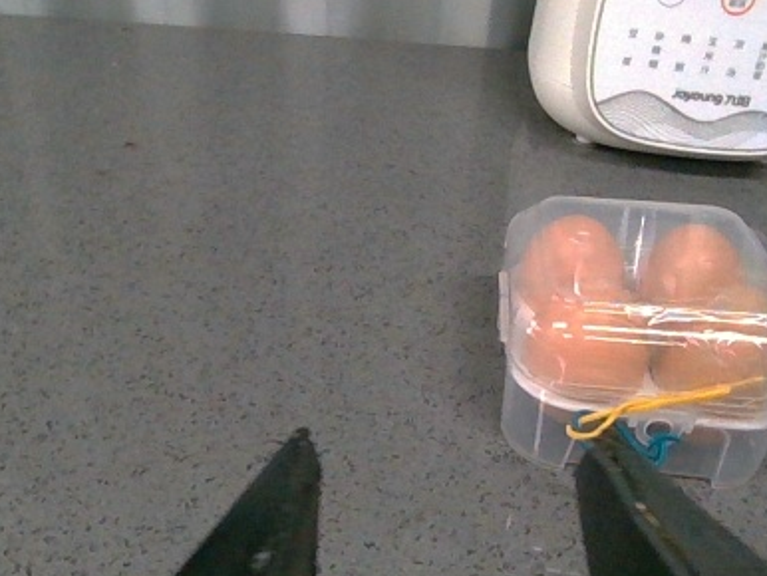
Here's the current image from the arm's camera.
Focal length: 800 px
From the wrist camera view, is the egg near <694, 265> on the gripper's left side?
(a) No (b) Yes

a

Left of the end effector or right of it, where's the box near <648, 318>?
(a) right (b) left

a

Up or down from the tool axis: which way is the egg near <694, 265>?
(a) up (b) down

b

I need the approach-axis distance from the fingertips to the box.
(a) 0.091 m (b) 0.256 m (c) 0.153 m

c

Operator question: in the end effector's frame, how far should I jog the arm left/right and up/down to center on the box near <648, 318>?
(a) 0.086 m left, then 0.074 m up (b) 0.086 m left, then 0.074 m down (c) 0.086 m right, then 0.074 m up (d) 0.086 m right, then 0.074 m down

d

